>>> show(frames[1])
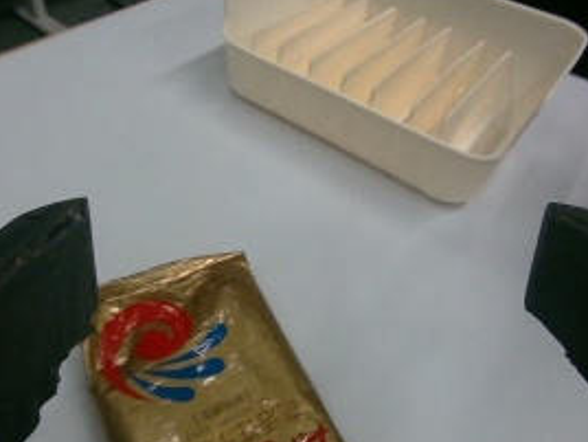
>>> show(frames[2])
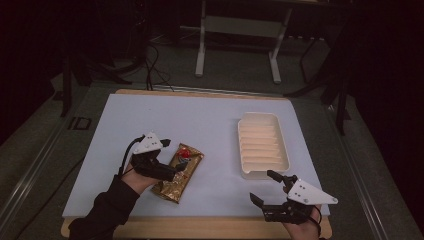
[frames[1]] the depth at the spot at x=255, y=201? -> Approx. 314 millimetres.
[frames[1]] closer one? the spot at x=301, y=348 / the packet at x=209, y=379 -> The packet at x=209, y=379.
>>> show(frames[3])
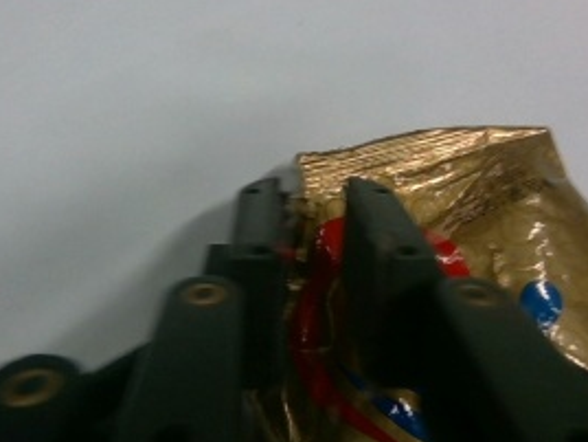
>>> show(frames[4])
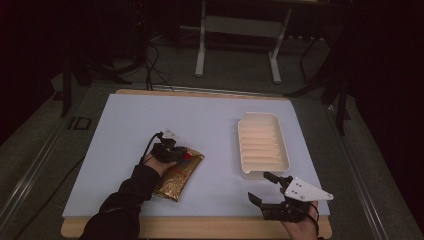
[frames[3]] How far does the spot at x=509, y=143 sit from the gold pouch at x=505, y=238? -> Approx. 24 millimetres.
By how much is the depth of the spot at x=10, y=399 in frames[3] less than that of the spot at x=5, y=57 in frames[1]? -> 338 millimetres.
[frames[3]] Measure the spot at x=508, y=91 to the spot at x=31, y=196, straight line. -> Approx. 140 millimetres.
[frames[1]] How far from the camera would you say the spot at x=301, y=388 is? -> Approx. 211 millimetres.
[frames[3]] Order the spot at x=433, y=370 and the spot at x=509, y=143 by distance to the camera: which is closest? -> The spot at x=433, y=370.
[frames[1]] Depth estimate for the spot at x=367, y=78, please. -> Approx. 333 millimetres.
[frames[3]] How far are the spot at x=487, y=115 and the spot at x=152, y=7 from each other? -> Approx. 106 millimetres.
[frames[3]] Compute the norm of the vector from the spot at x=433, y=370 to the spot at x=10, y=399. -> Approx. 56 millimetres.
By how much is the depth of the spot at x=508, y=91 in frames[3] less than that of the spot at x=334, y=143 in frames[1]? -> 204 millimetres.
